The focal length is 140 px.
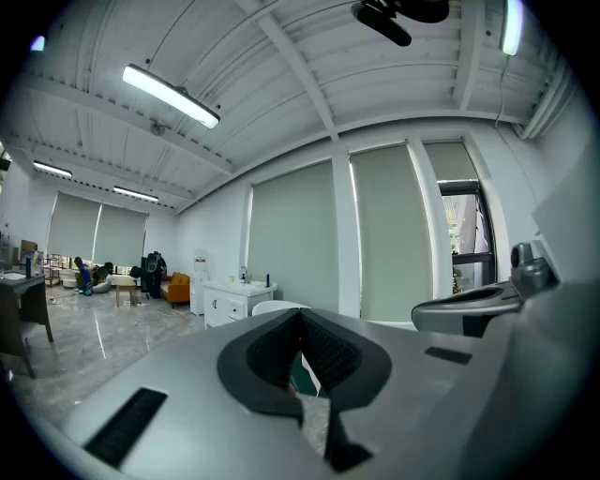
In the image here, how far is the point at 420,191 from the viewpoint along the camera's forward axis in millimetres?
1253

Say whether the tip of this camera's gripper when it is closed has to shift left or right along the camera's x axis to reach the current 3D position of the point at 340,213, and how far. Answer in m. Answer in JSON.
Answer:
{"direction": "right", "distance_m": 0.476}

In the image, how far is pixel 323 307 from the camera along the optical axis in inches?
63.13

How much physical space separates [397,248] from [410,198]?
59.5 centimetres

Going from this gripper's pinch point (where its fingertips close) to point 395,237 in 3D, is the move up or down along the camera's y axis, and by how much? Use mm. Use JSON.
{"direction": "up", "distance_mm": 77}

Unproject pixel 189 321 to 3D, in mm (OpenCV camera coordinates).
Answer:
(-1922, 1447, 1940)

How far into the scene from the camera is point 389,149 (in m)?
1.459

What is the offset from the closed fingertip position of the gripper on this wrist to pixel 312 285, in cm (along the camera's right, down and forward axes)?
(17.4, 52.0, 160.9)

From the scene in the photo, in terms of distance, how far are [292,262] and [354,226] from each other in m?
0.928

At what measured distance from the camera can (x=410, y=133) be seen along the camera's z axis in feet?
3.894

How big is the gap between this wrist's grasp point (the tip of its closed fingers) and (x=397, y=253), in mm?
1604

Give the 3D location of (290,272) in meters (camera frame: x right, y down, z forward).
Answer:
(-0.109, 0.445, 1.898)

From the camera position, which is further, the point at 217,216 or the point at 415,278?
the point at 217,216

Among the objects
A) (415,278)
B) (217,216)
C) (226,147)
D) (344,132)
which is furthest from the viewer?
(217,216)

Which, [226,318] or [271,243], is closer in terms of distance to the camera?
[226,318]

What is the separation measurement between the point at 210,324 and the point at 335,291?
5.940ft

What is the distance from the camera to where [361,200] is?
1.584 m

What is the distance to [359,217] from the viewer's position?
1.572m

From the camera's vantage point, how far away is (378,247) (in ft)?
4.684

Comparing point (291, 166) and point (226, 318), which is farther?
point (291, 166)

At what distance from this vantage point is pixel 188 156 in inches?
76.02

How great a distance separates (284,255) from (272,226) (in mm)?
515

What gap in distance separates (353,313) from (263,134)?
101.54 inches

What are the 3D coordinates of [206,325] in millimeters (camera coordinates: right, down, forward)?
(-1368, 1291, 1708)

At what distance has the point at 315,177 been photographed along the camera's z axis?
192.4cm

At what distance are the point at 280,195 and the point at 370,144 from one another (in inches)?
58.50

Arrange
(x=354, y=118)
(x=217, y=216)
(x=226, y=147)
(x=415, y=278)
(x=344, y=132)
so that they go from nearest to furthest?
(x=415, y=278) → (x=354, y=118) → (x=344, y=132) → (x=226, y=147) → (x=217, y=216)
